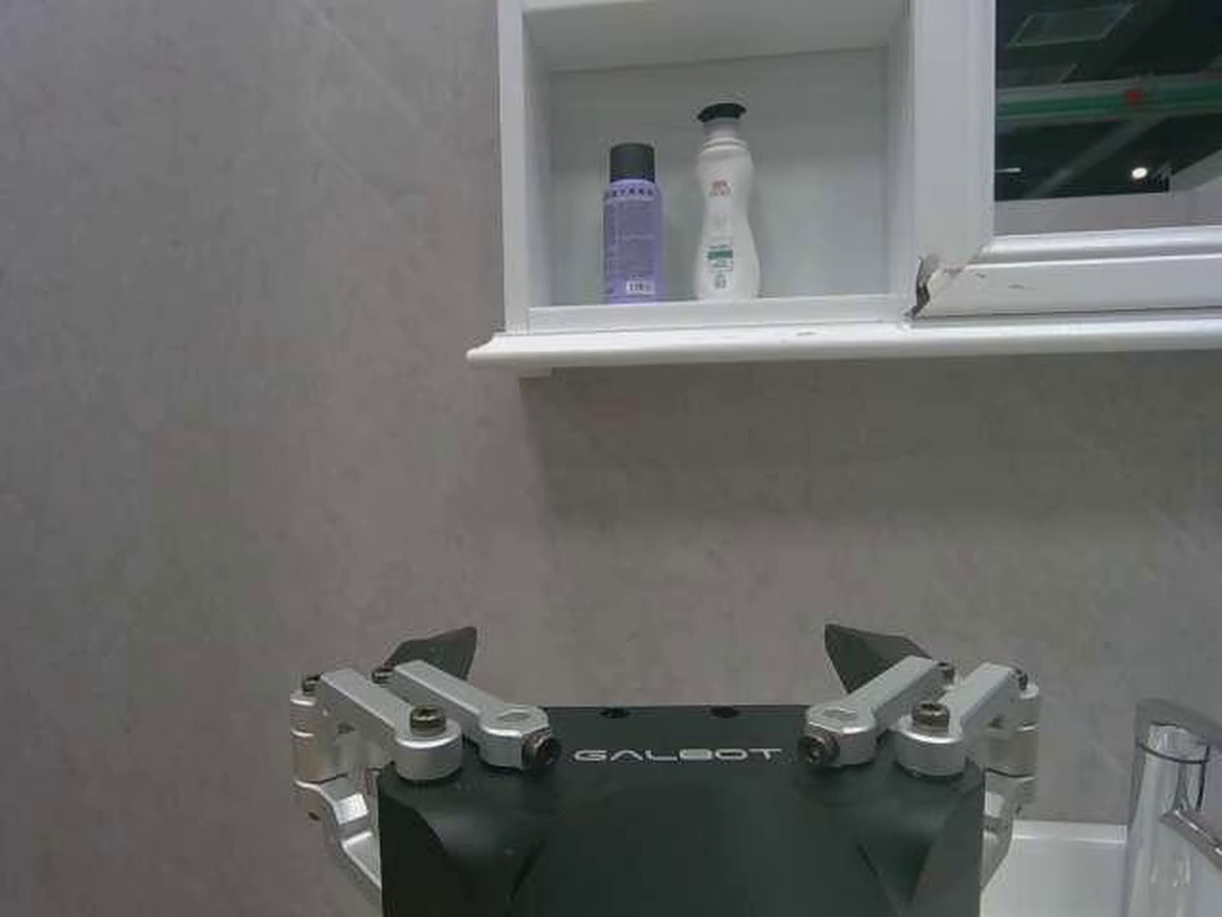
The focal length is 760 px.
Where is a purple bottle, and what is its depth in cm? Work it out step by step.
Position in the image: (631, 199)
Endpoints: (633, 144), (633, 300)
Apparent size = 300 - 144 = 156 px
Actual size ≈ 11.9 cm
Depth = focal length · actual size / apparent size = 760 · 11.9 / 156 = 58.0 cm
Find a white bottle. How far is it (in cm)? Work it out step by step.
Position in the image: (728, 262)
Endpoints: (726, 104), (726, 298)
Apparent size = 298 - 104 = 194 px
Actual size ≈ 13.9 cm
Depth = focal length · actual size / apparent size = 760 · 13.9 / 194 = 54.5 cm
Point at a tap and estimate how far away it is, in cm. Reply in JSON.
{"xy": [1173, 851], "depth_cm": 50.9}
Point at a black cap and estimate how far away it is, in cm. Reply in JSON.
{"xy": [631, 157], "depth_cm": 55.8}
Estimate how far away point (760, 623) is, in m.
0.615
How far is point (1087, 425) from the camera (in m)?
0.579
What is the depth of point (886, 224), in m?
0.589
